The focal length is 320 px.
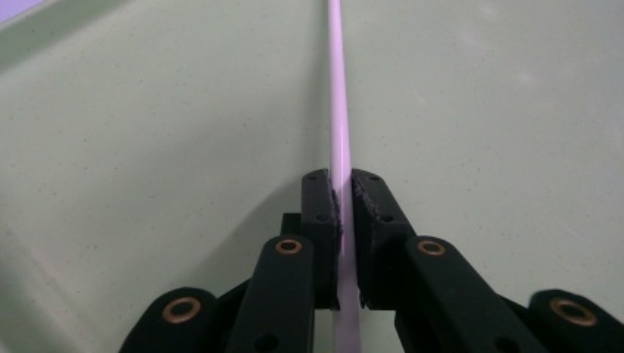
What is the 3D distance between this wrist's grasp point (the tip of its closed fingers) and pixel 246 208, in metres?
0.033

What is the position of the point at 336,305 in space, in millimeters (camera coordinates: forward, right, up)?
(76, 6, -31)

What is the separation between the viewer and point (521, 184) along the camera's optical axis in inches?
5.12

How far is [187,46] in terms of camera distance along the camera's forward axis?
0.136 metres

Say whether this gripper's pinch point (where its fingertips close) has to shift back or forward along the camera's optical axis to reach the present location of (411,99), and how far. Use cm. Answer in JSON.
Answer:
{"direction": "forward", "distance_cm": 2.6}

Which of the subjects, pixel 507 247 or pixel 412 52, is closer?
pixel 507 247

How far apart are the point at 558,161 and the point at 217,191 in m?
0.142

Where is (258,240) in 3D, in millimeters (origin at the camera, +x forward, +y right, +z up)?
(111, -19, -22)

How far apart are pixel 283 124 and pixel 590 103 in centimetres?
14.6

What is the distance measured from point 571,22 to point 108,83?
0.751ft

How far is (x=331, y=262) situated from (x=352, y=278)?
0.011 m

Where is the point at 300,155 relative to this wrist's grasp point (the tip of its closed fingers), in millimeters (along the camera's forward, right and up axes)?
(11, -14, 16)

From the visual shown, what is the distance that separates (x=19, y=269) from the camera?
0.317 feet

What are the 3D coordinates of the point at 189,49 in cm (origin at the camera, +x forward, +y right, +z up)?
(13.6, -5.3, 5.4)

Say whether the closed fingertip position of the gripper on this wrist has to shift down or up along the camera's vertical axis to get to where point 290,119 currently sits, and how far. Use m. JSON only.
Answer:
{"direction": "up", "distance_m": 0.030}

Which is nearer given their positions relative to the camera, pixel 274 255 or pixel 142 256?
pixel 274 255

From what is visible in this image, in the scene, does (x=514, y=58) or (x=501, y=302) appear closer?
(x=501, y=302)

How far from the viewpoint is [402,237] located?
73 millimetres

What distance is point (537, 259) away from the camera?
0.119 m

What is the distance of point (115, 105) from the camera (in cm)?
12.2

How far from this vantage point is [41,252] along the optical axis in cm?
10.0

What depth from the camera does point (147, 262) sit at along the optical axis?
0.341 ft

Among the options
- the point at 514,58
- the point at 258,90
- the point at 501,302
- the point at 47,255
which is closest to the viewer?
the point at 501,302

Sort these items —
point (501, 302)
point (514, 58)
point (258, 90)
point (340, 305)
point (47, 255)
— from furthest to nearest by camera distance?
point (514, 58) → point (258, 90) → point (47, 255) → point (340, 305) → point (501, 302)

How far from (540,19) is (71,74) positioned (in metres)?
0.225

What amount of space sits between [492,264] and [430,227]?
2.6 centimetres

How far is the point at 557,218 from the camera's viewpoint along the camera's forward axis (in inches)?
4.97
